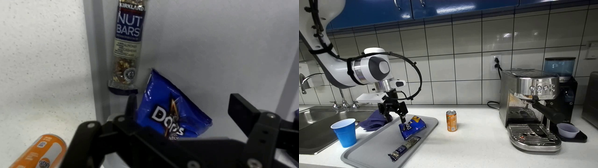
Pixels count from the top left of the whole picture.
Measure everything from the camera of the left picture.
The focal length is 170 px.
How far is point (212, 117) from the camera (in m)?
0.281
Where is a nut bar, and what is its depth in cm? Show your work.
Pixel: (128, 46)
Opposite edges: (114, 45), (140, 48)
Size in the image = √((140 - 114)² + (48 - 45)²) = 26 px
Physical size ≈ 3.7 cm
Depth = focal length · physical size / size in the image = 170 · 3.7 / 26 = 24.2 cm
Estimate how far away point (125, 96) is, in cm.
27.7
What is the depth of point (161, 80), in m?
0.239
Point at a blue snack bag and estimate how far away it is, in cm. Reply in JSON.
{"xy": [171, 102], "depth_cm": 23.3}
